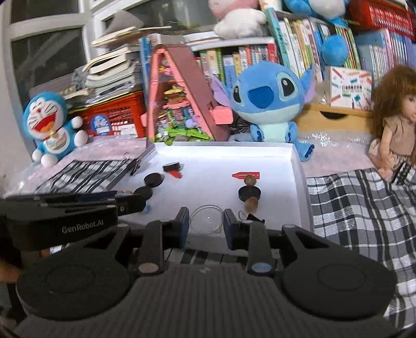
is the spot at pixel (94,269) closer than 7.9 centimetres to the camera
yes
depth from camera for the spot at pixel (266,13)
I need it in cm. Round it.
It's about 35 centimetres away.
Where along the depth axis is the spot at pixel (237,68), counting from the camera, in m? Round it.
0.43 metres.
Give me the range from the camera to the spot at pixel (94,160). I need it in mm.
I'd estimate 458 millimetres.
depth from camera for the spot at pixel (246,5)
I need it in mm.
About 377 millimetres.
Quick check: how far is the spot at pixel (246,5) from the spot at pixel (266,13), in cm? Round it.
I get 8 centimetres.
